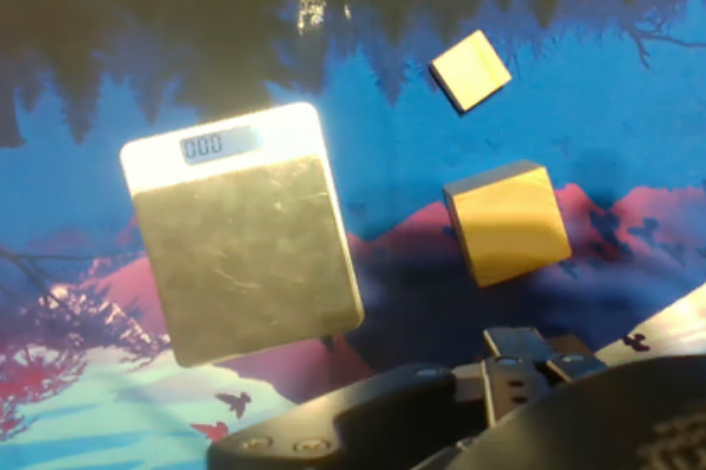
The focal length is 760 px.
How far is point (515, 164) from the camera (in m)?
0.42
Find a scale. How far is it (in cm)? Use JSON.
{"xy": [229, 180], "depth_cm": 40.6}
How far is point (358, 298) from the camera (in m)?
0.42
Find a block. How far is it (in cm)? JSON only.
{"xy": [503, 205], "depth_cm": 37.6}
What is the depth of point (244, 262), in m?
0.41
